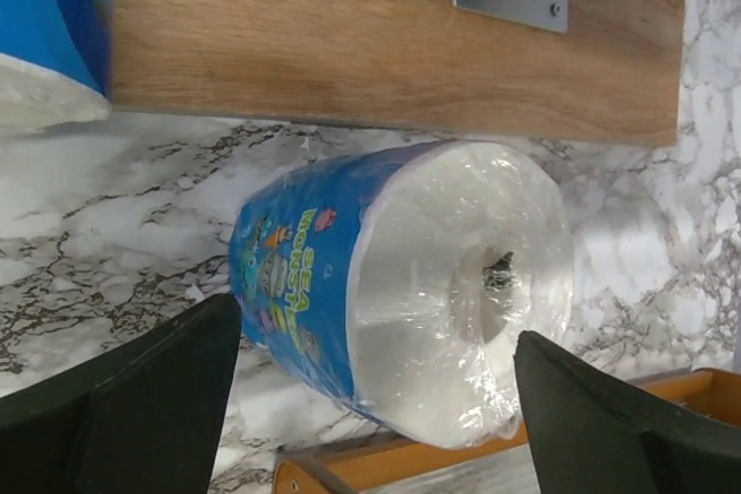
Query: From the gripper's fingertips, is the wooden board located at (364, 49) farther than 64 mm away in a straight line?
Options: Yes | No
Result: Yes
Query: The wooden board located at (364, 49) is the target. Does the blue-wrapped roll located at (402, 304) need to go farther from the camera or closer to it to reach it? Answer with one word.
Options: farther | closer
Result: farther
Query: relative to the wooden board located at (364, 49), is the blue-wrapped roll located at (402, 304) down or up in the photo
Options: up | down
Result: down
